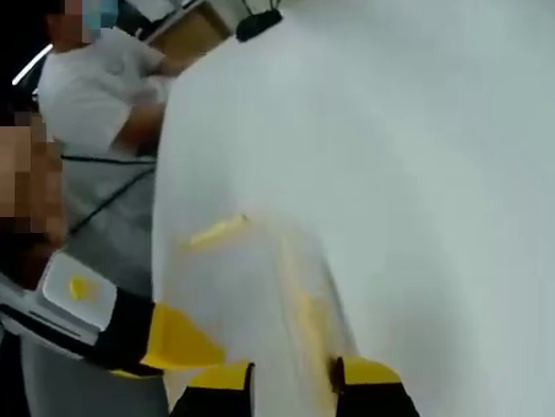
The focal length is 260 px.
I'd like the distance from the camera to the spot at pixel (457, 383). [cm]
11.5 cm.
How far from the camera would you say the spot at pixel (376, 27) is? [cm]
29.0 cm.
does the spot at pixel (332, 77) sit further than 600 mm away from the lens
No.
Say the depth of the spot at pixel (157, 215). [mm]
341 mm.
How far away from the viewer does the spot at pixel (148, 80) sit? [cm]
70.8 cm.
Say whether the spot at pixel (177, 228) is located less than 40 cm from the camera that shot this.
Yes.
